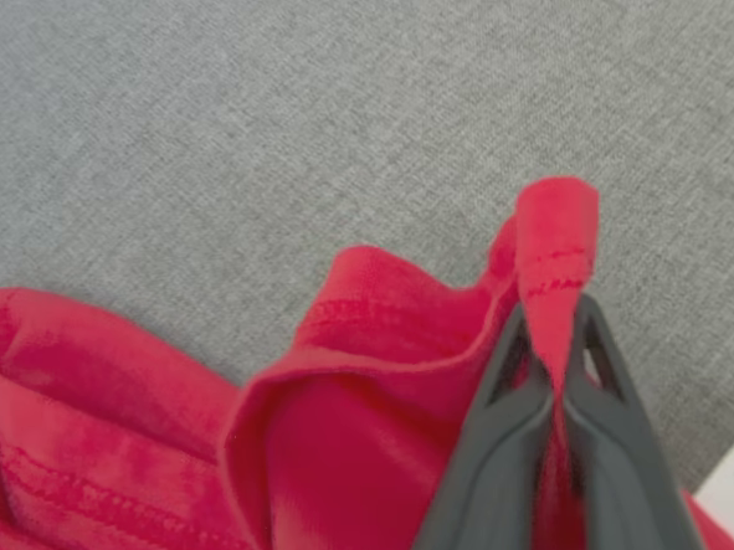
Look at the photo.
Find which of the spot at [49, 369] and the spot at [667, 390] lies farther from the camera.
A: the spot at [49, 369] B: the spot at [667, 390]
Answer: A
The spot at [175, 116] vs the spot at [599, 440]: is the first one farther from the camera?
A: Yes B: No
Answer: A
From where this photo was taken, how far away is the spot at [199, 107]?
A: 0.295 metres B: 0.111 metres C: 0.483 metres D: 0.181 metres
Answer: D
